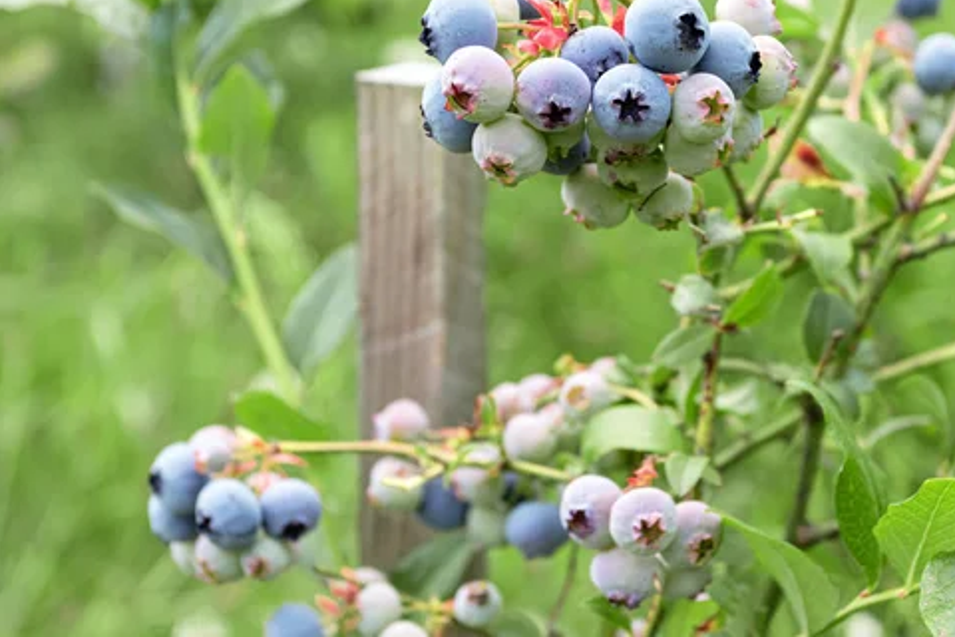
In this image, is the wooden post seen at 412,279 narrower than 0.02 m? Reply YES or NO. NO
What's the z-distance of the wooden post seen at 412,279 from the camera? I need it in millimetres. approximately 616 mm
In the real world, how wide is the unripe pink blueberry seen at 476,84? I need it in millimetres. approximately 13 mm
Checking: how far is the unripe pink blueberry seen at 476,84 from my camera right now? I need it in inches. approximately 15.3 in
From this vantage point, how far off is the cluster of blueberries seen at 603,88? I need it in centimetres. approximately 38.9 cm
